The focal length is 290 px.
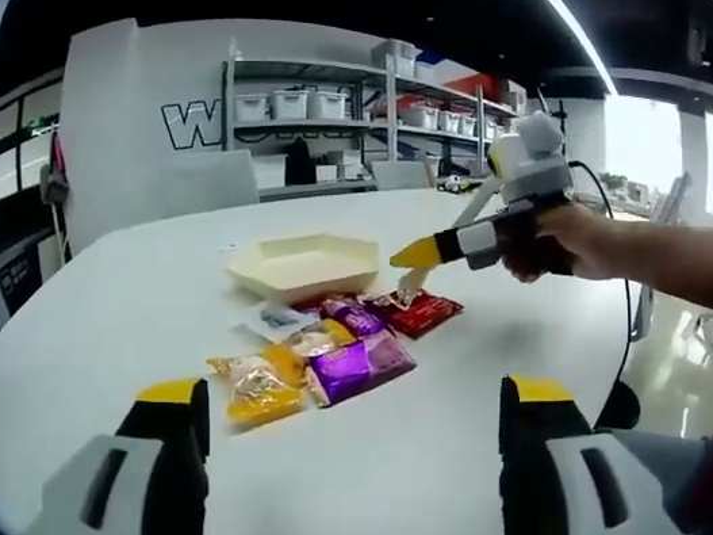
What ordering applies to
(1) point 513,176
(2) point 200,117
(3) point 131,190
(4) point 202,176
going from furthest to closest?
(2) point 200,117 > (3) point 131,190 > (4) point 202,176 > (1) point 513,176

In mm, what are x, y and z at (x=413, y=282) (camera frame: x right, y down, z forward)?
(53, 14, 263)

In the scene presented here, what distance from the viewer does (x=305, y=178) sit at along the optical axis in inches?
101.33

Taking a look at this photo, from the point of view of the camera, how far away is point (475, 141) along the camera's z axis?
10.855ft

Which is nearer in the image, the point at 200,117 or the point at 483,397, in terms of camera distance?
the point at 483,397

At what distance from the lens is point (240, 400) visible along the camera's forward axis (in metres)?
0.17

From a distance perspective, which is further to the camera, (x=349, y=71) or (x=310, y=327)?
(x=349, y=71)

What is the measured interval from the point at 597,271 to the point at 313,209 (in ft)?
2.82

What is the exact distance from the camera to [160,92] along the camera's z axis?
69.87 inches

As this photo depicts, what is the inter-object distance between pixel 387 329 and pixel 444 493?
161 millimetres

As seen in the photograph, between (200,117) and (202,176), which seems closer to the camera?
(202,176)

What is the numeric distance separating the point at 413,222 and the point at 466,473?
0.64 metres

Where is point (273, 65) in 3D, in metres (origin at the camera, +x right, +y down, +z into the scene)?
(-0.697, -1.702, 1.908)

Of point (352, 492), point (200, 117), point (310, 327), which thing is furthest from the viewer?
point (200, 117)

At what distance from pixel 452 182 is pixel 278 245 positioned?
116.0cm

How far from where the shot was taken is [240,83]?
6.922 ft

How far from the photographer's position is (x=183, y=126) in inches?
80.09

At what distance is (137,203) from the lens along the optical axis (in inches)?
76.46

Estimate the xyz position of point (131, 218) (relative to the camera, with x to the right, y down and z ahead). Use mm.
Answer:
(-1989, -410, 1928)

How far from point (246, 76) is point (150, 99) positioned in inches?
37.18

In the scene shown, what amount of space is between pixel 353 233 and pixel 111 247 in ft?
2.27

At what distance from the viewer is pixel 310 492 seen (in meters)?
0.12

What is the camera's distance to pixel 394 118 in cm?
237.2
